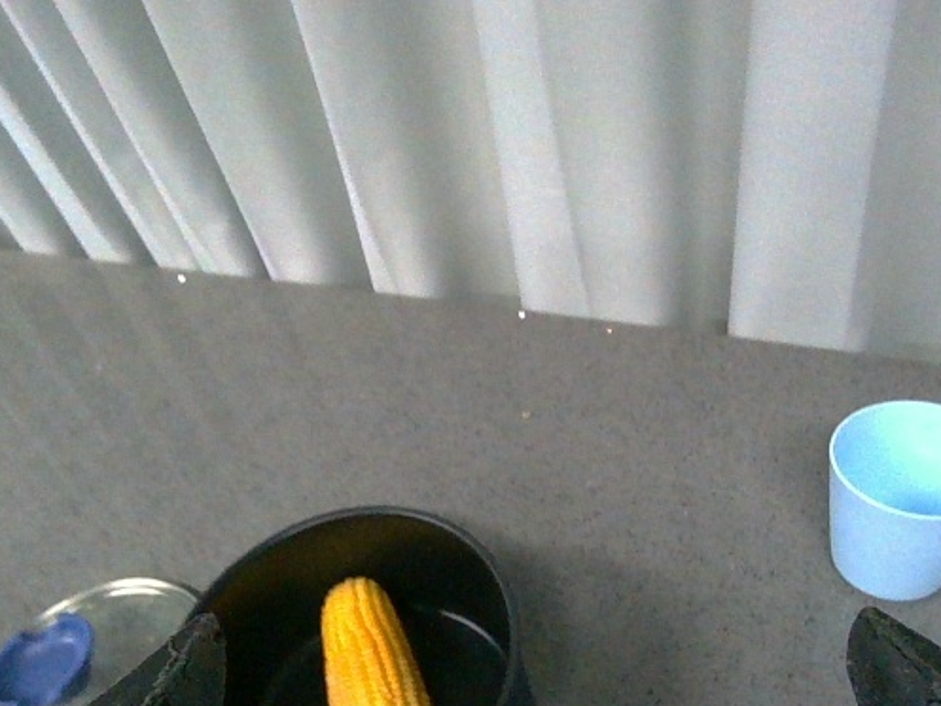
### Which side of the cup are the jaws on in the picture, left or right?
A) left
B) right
A

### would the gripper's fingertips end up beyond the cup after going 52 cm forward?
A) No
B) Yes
B

